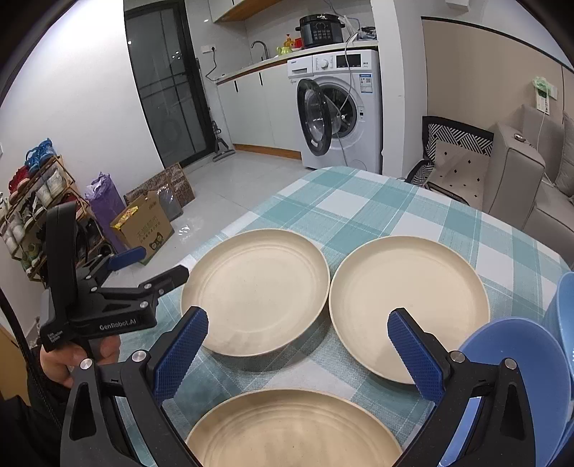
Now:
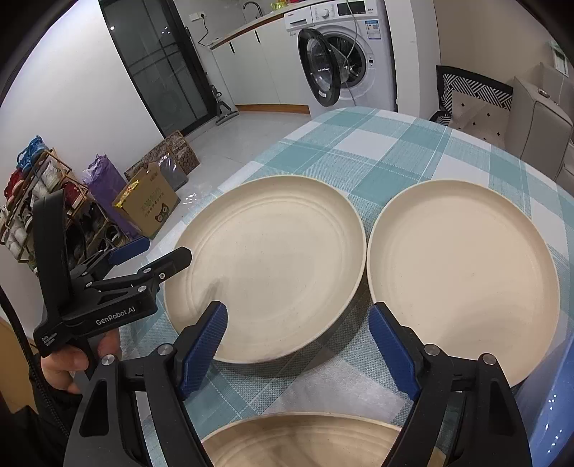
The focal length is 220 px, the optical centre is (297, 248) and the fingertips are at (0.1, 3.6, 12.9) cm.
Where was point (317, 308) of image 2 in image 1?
[295, 325]
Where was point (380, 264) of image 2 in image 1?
[339, 297]
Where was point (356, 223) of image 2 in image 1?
[325, 269]
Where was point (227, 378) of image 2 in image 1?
[226, 372]
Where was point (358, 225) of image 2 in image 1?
[326, 270]
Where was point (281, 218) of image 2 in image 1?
[272, 261]
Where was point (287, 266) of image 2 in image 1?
[274, 296]
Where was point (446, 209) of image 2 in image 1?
[396, 258]
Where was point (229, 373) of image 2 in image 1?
[228, 369]
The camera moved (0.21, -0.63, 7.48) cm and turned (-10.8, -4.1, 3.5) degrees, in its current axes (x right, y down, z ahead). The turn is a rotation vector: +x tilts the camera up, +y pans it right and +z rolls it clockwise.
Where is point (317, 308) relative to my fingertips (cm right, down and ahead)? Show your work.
In image 1: (295, 325)
Lens distortion: too large to triangulate
Depth by eye ≈ 15.0 cm
Right of the camera ≈ 1.5 cm
Down from the camera ≈ 4.2 cm
From the fingertips = (right, down, depth) - fingertips = (1.5, 4.2, 15.0) - (0.1, 3.6, 12.9) = (1.4, 0.6, 2.1) cm
Between the fingers? no
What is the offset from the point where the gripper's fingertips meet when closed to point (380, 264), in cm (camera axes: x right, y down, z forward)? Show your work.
In image 1: (339, 297)
Lens distortion: too large to triangulate
Depth by eye ≈ 15.7 cm
Right of the camera ≈ 6.2 cm
Down from the camera ≈ 1.2 cm
From the fingertips = (right, down, depth) - fingertips = (6.2, 1.2, 15.7) - (0.1, 3.6, 12.9) = (6.1, -2.4, 2.8) cm
Between the fingers? no
